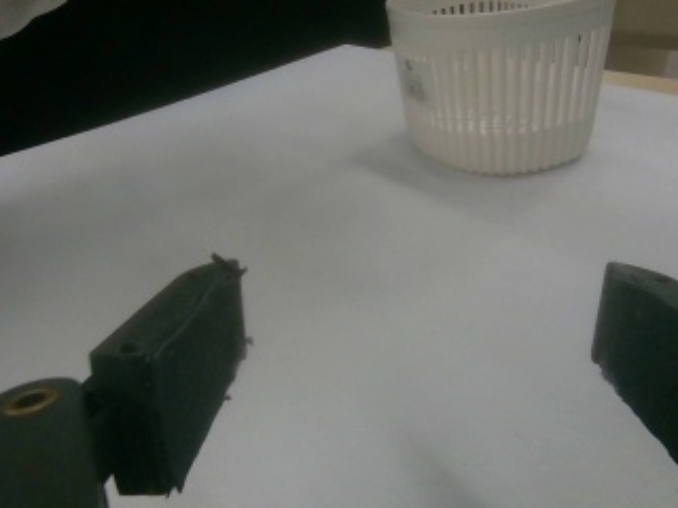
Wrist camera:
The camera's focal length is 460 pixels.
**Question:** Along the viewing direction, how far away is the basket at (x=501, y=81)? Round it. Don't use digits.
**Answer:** Twenty-seven centimetres

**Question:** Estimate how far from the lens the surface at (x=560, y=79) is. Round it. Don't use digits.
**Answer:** Twenty-six centimetres

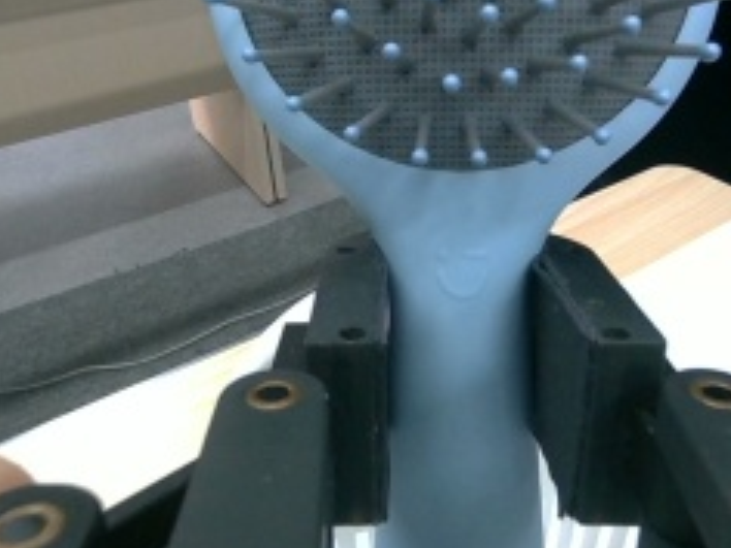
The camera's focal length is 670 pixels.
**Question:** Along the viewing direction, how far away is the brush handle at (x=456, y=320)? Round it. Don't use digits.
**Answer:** Nine centimetres

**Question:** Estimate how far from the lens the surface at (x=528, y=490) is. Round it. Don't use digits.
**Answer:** Ten centimetres

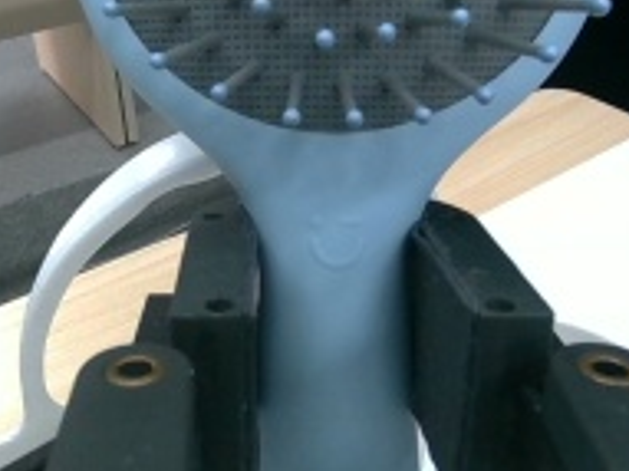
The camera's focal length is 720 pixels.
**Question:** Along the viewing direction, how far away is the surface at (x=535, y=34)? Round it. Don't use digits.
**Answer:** Nine centimetres

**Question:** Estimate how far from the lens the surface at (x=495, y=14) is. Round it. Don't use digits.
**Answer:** Nine centimetres

